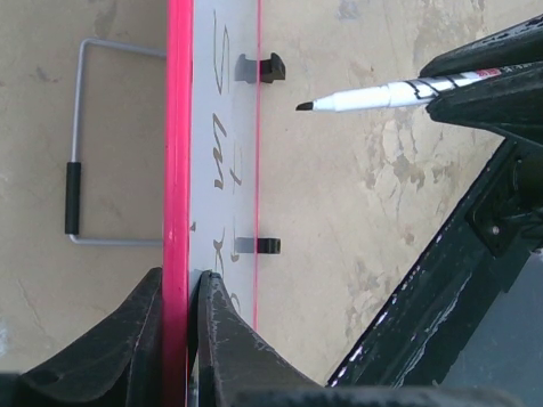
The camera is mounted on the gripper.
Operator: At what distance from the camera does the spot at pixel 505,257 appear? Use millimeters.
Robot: 611
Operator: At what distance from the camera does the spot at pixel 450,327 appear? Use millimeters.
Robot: 558
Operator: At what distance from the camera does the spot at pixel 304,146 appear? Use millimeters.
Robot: 464
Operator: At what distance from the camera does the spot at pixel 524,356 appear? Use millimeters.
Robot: 629
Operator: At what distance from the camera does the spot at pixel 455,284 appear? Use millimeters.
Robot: 567
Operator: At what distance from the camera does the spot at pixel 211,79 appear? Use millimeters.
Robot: 148
